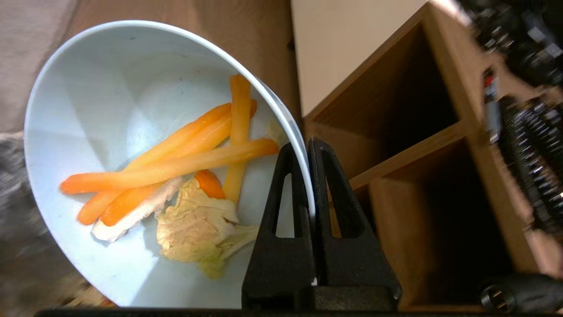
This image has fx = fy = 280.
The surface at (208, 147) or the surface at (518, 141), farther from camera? That would be the surface at (518, 141).
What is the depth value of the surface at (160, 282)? 5.2 inches, roughly.
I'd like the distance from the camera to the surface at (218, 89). 5.2 inches.
